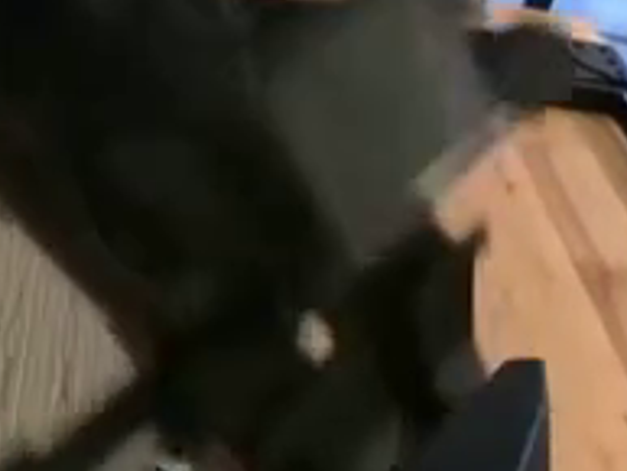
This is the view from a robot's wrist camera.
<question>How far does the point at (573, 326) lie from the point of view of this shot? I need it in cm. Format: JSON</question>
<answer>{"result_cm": 52.2}</answer>
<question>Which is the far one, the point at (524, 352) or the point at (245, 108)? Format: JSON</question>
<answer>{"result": "point at (524, 352)"}</answer>
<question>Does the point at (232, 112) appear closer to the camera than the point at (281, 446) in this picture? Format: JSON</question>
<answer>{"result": true}</answer>
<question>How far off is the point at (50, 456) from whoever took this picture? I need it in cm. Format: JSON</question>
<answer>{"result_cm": 18.8}</answer>
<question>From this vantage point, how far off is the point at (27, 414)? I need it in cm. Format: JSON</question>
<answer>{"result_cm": 41.7}</answer>
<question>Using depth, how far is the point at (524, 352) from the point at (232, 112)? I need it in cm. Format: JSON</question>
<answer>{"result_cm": 35.1}</answer>
